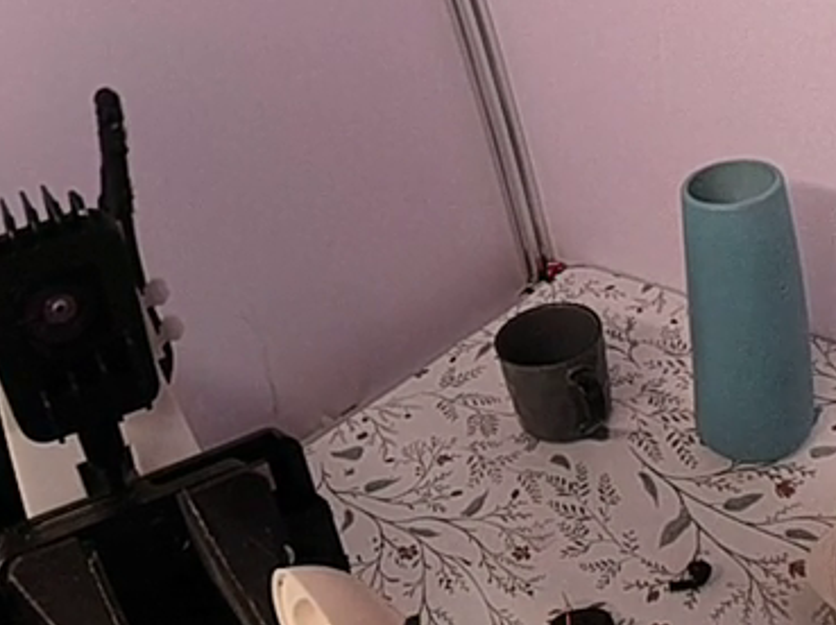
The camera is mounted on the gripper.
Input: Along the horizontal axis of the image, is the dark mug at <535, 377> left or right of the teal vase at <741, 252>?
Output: left
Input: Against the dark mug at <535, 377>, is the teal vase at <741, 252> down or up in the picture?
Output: up
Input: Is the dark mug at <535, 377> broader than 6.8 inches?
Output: No
